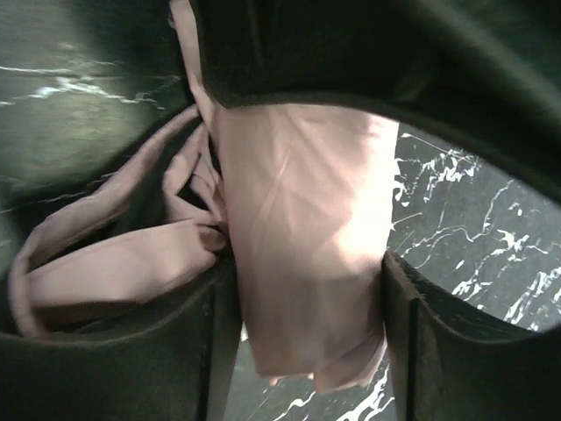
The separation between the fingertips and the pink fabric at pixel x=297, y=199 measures 4.0 cm.
